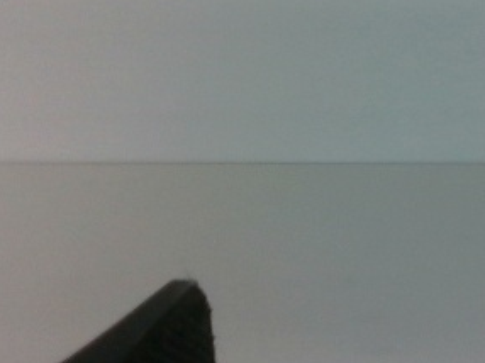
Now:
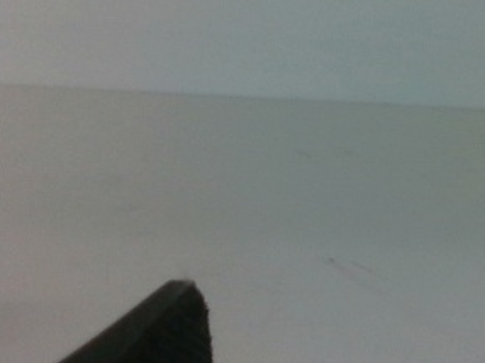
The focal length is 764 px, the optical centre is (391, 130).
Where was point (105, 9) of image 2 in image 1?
[327, 99]
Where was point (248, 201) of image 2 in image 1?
[478, 307]
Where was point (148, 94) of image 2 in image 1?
[369, 162]
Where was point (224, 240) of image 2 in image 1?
[463, 360]
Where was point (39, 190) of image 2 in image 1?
[297, 297]
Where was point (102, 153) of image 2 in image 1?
[341, 246]
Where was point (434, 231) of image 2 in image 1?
out of view
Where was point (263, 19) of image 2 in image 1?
[472, 97]
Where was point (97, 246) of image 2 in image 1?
out of view
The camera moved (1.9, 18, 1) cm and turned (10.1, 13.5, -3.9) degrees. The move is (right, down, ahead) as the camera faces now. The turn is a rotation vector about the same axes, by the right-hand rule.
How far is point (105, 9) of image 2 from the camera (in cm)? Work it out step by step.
Same point in image 1: (327, 99)
Lens distortion: small
Without the rotation = (327, 99) rotated by (-10.1, -13.5, 3.9) degrees = (135, 226)
Shift in y = 226 - 9 = 217 px
Pixels from centre = 226 - 130 = 96 px
Depth = (focal length · move down - pixels from centre · move ahead) / shift = (764 · 18 - 96 · 1) / 217 = (13752 - 96) / 217 = 13656 / 217 = 62.9 cm
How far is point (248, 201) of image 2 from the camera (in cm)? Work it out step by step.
Same point in image 1: (478, 307)
Lens distortion: small
Without the rotation = (478, 307) rotated by (-10.1, -13.5, 3.9) degrees = (279, 457)
Shift in y = 457 - 201 = 256 px
Pixels from centre = 457 - 130 = 327 px
Depth = (focal length · move down - pixels from centre · move ahead) / shift = (764 · 18 - 327 · 1) / 256 = (13752 - 327) / 256 = 13425 / 256 = 52.4 cm
